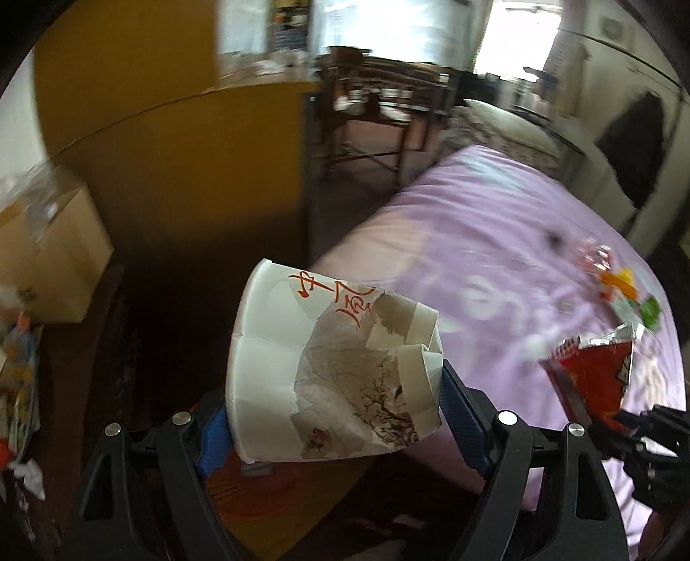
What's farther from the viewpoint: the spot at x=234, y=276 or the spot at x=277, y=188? The spot at x=234, y=276, I'd say.
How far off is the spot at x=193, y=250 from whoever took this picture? The depth is 482 mm.
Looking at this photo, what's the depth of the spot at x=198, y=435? 63 mm, roughly.
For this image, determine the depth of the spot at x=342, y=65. 984 mm from the camera.
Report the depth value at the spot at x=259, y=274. 101 mm, roughly.
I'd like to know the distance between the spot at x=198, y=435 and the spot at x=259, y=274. 64 mm or so.
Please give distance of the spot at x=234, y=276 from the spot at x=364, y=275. Close to 389 mm.
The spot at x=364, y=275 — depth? It's about 284 mm away.
